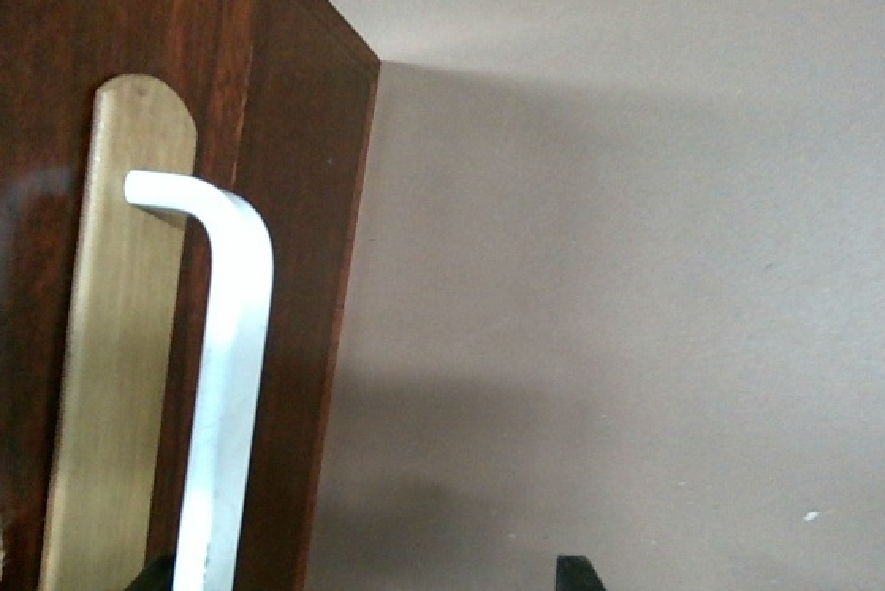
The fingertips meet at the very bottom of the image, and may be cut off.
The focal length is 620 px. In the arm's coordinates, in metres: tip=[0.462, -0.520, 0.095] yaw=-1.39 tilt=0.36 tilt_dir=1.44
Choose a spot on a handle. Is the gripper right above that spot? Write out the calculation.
Handle: at (227, 446)
Where the gripper would land: (474, 503)
Gap right in the picture ≈ -0.012 m
Gap up in the picture ≈ 0.043 m
Picture right, in the arm's axes = (cos(yaw), sin(yaw)) = (cos(-1.39), sin(-1.39)) = (0.180, -0.984)
Picture up, in the arm's axes = (-sin(yaw), cos(yaw)) = (0.984, 0.180)
Move = gap right × picture right + gap up × picture up = -0.012 × (0.180, -0.984) + 0.043 × (0.984, 0.180) = (0.040, 0.020) m
New position = tip + move = (0.462, -0.520) + (0.040, 0.020) = (0.502, -0.500) m
Distance to move = √(0.040² + 0.020²) = 0.045 m
Lined up (within 0.02 m)? 0.045 ≥ 0.02, so no
